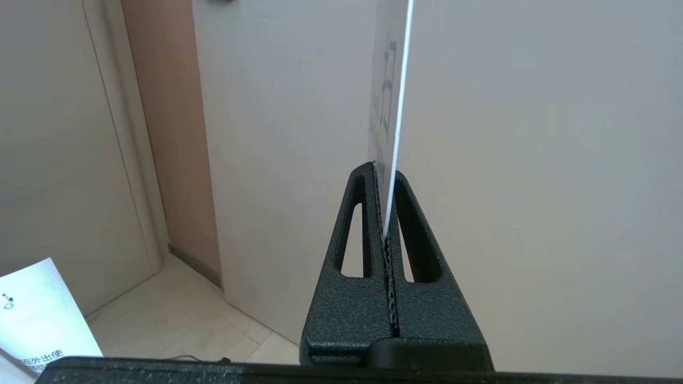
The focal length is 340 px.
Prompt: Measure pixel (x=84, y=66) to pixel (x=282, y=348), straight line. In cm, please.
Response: About 84 centimeters.

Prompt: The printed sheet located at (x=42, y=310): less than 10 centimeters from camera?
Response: No.

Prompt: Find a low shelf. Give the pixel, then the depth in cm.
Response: Low shelf not visible.

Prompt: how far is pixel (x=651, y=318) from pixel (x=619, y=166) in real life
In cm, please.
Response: About 22 centimeters.

